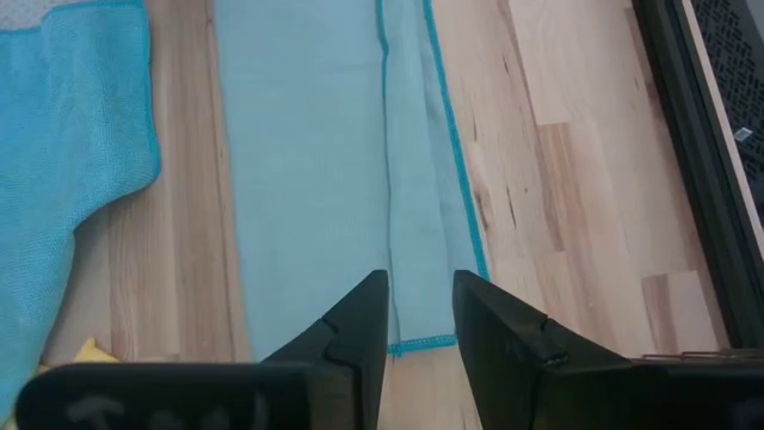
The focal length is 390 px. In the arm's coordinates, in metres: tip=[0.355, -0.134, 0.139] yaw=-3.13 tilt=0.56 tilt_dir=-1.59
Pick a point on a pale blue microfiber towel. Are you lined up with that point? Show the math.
Pale blue microfiber towel: at (353, 202)
Going straight down, the gripper lands at: (395, 290)
Offset right in the image ≈ -0.028 m
Offset up in the image ≈ 0.059 m
Image right, in the arm's axes = (cos(yaw), sin(yaw)) = (cos(-3.13), sin(-3.13)) = (-1.000, -0.012)
Image up, in the arm's axes = (-sin(yaw), cos(yaw)) = (0.012, -1.000)
Move = offset right × image right + offset up × image up = -0.028 × (-1.000, -0.012) + 0.059 × (0.012, -1.000) = (0.029, -0.059) m
Goal = tip + move = (0.355, -0.134) + (0.029, -0.059) = (0.384, -0.193) m
Distance to move = √(0.029² + (-0.059)²) = 0.066 m
Lined up (within 0.02 m)? 0.066 ≥ 0.02, so no
